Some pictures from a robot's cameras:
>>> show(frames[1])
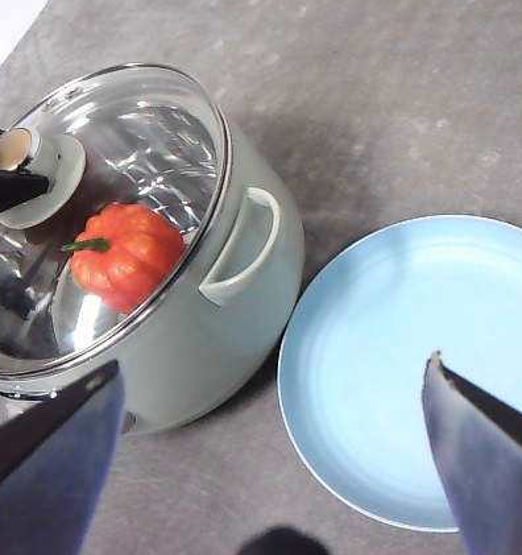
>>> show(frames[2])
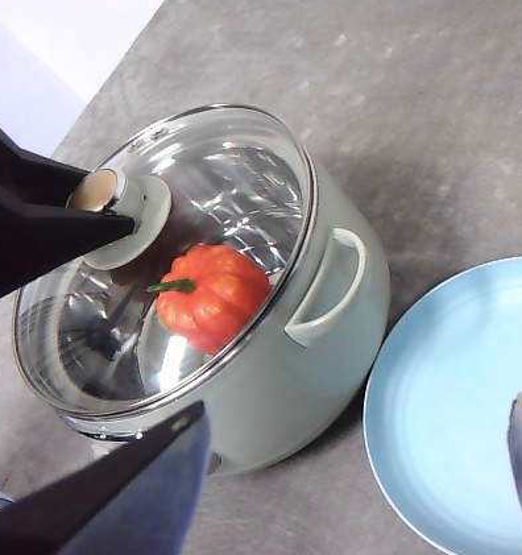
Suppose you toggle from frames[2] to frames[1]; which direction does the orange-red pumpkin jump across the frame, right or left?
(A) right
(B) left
(B)
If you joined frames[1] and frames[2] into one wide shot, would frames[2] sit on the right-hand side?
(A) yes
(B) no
(B)
